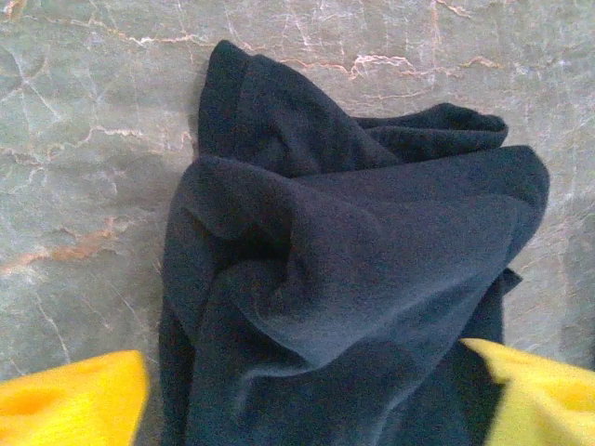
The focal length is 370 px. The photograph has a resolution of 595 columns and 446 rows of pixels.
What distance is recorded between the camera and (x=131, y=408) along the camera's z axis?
0.281 ft

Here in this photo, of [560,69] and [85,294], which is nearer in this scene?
[85,294]

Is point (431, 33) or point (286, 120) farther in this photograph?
point (431, 33)

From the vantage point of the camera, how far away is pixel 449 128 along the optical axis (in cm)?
20.6

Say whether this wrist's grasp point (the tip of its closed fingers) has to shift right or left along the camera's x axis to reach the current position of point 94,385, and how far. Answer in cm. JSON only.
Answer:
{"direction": "left", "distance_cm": 4.0}

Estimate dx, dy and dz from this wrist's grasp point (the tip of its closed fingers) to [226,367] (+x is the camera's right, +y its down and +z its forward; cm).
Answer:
(-2.3, 1.3, 2.6)

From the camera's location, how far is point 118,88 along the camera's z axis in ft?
0.471

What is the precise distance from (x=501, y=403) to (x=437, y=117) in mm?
170

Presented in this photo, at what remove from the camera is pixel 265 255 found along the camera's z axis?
121 millimetres

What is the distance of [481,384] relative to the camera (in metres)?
0.080

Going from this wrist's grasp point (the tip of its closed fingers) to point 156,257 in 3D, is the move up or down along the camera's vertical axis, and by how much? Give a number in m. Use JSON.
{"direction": "up", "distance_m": 0.020}

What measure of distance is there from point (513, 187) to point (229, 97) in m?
0.131

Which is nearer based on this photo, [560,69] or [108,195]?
[108,195]

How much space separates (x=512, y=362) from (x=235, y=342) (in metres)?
0.078

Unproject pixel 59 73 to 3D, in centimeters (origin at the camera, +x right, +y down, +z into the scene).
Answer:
(-8.7, -5.6, 13.5)

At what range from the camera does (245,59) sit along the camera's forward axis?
154 mm

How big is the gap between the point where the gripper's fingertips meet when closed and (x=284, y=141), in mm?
94

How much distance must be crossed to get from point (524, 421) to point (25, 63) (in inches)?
7.06

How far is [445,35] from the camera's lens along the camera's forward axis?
20.8 cm

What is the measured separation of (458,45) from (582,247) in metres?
0.198

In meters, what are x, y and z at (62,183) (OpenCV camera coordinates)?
(-0.089, -0.016, 0.140)

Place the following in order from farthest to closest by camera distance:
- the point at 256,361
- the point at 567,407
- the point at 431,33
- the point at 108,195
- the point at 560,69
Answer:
1. the point at 560,69
2. the point at 431,33
3. the point at 108,195
4. the point at 256,361
5. the point at 567,407

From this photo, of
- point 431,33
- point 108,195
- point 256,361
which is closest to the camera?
point 256,361

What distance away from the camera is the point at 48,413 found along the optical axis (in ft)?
0.201

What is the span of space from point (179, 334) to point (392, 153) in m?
0.127

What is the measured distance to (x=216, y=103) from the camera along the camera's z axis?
0.508ft

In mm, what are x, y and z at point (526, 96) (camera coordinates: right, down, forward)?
(156, -85, 241)
